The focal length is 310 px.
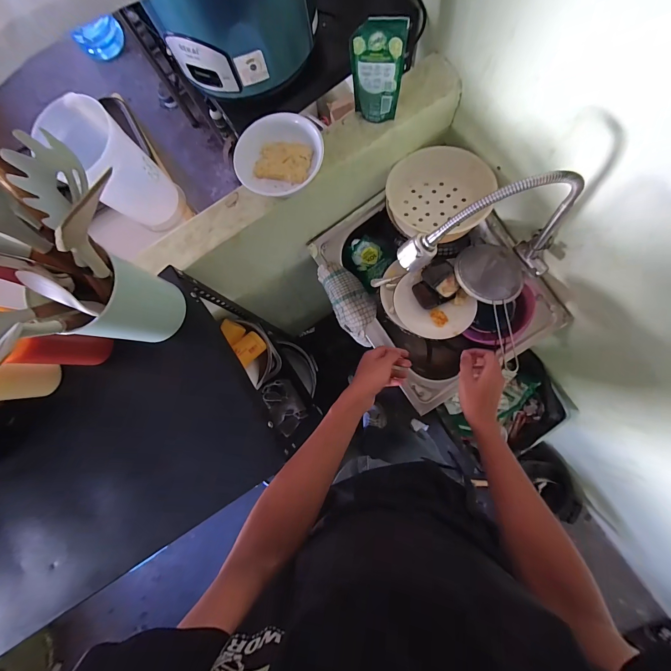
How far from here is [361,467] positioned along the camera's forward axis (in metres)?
0.592

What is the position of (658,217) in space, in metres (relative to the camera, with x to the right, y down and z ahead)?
(0.436, -0.159, 0.417)

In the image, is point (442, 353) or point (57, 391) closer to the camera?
point (57, 391)

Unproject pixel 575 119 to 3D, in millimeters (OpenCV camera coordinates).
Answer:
(343, -309, 443)

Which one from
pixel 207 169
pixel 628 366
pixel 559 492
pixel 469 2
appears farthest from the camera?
pixel 207 169

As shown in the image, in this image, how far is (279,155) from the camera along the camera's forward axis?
0.545m

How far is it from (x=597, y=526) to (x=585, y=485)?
0.985 feet

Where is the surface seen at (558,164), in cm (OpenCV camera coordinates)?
(36.1, -27.7, 50.1)

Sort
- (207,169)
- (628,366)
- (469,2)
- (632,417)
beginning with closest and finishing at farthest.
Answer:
(469,2), (628,366), (632,417), (207,169)

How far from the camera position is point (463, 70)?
55.9 cm

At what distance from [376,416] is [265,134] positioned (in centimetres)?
116.6

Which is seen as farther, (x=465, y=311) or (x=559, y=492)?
(x=559, y=492)

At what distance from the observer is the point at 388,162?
0.660m

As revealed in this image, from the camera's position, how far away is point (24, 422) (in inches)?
21.17

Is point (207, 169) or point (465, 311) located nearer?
point (465, 311)

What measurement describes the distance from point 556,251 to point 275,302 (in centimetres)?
73.8

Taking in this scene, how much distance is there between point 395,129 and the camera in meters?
0.586

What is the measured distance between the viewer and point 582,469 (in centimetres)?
114.9

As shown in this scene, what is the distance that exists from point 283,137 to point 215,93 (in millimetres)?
128

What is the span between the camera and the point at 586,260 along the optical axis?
57.2 centimetres

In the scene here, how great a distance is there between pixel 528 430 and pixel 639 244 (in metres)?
0.656

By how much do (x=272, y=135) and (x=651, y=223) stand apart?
59.6 centimetres

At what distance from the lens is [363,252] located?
76.5 cm
